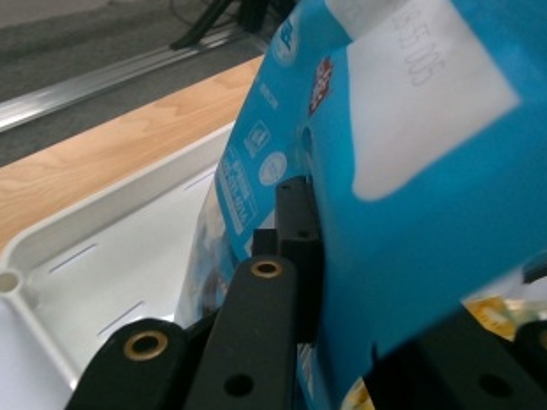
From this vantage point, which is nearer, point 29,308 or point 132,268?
point 29,308

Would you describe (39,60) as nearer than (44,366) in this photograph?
No

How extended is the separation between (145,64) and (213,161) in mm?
1157

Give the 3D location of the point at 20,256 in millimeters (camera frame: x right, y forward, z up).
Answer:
(-157, 234, -32)

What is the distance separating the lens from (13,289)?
21.9 cm

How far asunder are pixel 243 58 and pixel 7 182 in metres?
1.310

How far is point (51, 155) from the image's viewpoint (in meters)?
0.326

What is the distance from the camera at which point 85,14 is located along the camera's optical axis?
1368mm

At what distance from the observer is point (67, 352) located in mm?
235

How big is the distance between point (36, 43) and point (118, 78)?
292 mm

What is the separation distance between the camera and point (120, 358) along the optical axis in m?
0.057

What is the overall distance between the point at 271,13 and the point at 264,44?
15.3 centimetres

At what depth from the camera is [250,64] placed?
465mm

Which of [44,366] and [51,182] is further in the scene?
[51,182]

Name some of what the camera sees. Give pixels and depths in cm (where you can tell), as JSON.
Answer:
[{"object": "pouch", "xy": [445, 169]}, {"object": "tray", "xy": [64, 257], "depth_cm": 26.4}]

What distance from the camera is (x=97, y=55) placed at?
1290 millimetres

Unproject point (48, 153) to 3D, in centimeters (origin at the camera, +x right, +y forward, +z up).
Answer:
(-19.4, 32.6, 4.4)

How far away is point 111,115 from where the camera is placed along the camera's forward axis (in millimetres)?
1177
